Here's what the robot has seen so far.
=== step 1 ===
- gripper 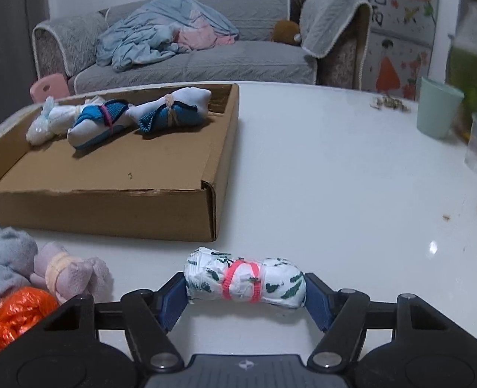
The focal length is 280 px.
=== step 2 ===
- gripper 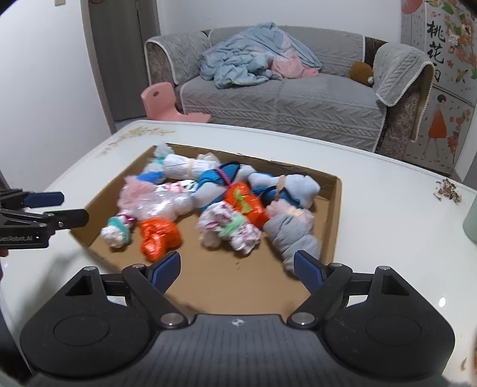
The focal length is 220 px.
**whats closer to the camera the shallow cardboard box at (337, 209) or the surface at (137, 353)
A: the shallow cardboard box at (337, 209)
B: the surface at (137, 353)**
B

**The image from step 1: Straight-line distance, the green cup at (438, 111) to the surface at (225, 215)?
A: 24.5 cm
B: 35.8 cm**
B

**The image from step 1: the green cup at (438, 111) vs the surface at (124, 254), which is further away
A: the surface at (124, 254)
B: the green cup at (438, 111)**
B

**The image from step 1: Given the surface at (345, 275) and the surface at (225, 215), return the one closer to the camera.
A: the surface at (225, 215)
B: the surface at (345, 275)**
B

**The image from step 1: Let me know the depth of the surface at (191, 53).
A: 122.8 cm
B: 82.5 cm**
A

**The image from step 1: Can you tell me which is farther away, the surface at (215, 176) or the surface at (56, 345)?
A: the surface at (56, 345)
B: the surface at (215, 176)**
B

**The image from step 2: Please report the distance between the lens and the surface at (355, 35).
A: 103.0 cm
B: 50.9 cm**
A

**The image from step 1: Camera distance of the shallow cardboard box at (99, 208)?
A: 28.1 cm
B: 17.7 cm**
B

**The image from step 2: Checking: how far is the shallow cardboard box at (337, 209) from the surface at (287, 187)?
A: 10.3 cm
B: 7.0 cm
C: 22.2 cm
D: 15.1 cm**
B

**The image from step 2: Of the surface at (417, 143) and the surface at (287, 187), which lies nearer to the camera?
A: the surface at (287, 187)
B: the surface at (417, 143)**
A

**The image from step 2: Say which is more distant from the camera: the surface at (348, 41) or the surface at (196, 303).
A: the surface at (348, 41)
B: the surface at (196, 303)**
A

